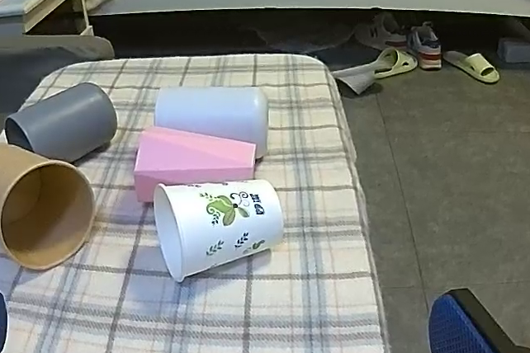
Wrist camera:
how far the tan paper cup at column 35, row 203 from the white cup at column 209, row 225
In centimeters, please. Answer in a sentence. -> The distance of the tan paper cup at column 35, row 203 from the white cup at column 209, row 225 is about 19.3 cm.
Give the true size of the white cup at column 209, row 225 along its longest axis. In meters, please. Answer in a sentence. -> The actual length of the white cup at column 209, row 225 is close to 0.098 m.
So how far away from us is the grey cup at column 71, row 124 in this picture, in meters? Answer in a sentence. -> In this image, the depth of the grey cup at column 71, row 124 is roughly 0.487 m.
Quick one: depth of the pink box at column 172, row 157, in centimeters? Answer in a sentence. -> The camera sees the pink box at column 172, row 157 at a depth of 41.7 cm.
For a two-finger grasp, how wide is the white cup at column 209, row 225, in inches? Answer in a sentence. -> A grasp on the white cup at column 209, row 225 requires a jaw opening of about 2.3 in.
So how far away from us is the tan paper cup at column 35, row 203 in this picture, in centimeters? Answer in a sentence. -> The camera is separated from the tan paper cup at column 35, row 203 by 44.7 cm.
